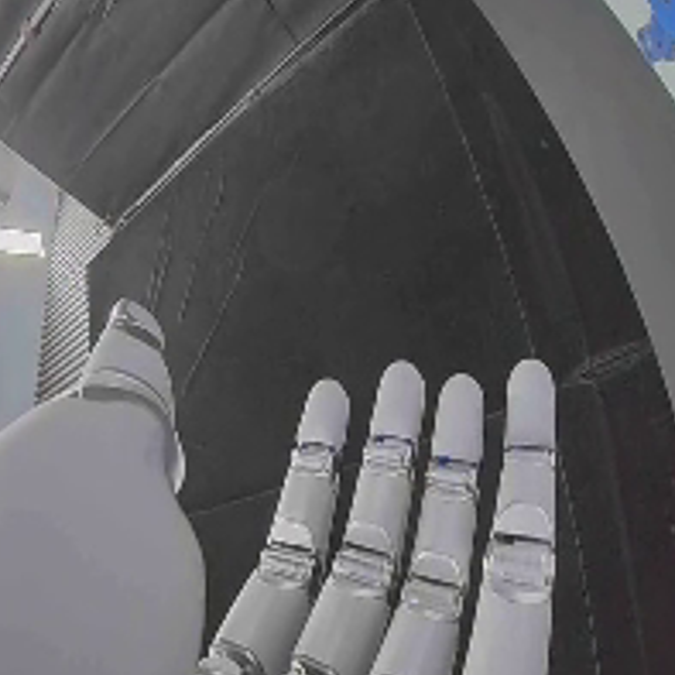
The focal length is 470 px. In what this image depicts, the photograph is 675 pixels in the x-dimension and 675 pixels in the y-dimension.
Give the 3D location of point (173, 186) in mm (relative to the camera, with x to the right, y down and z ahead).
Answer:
(-402, -317, 1135)

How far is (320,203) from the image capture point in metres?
0.927

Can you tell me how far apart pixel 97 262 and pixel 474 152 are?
3.216ft

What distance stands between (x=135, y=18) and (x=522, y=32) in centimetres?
94.6

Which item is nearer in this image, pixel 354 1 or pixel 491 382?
pixel 491 382

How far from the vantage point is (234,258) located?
0.981 metres

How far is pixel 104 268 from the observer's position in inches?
46.01

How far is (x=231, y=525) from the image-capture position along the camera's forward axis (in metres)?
0.823

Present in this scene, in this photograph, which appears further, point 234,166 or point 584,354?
point 234,166

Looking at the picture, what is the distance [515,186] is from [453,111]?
16.1 centimetres

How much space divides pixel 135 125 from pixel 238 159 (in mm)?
392

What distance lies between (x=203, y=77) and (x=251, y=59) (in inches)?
5.23

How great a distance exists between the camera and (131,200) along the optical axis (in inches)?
53.46

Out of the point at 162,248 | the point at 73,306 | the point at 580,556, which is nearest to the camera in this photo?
the point at 580,556

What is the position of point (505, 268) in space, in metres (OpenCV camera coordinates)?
(0.275, -0.090, 0.768)

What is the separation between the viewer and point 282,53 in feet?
3.886

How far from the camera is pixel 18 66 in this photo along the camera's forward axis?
972 mm

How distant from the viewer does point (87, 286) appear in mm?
1185

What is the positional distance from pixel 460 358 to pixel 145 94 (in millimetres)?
973

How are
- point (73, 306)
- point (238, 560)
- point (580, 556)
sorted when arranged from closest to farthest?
point (580, 556), point (238, 560), point (73, 306)

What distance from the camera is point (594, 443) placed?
2.230 ft

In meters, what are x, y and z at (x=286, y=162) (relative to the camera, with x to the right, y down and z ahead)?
(-0.098, -0.297, 0.988)
